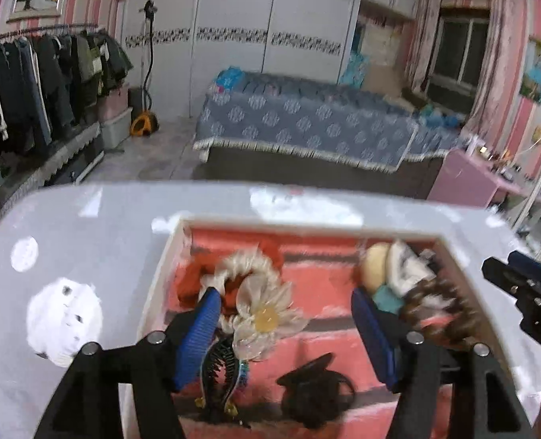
Operator: is the camera less than 0.09 m away from the white flower scrunchie located at x=262, y=305
(Y/N)
Robot: N
Operator: What is the range offset of pixel x=319, y=17 behind pixel x=398, y=137, in m? Tell me briefly.
Robot: Roughly 0.956 m.
Operator: 5 m: is pixel x=373, y=38 farther than that from the camera? (Y/N)
Robot: N
Operator: Can you measure the white flower scrunchie located at x=262, y=305 to the white-rimmed box located at x=166, y=265, in m? Tell me briefly.
Robot: roughly 0.099 m
Operator: Work out how far pixel x=362, y=236 is from pixel x=373, y=38. I need it in m. Tell me briefly.
Robot: Roughly 3.624 m in a straight line.
Operator: What's the range from the camera to the white-rimmed box located at x=166, y=265, in m? Tell me briefly.
Robot: Depth: 0.205 m.
Operator: between pixel x=141, y=230 and pixel x=356, y=126 which is further from camera
Tell me briefly.
Robot: Pixel x=356, y=126, by depth.
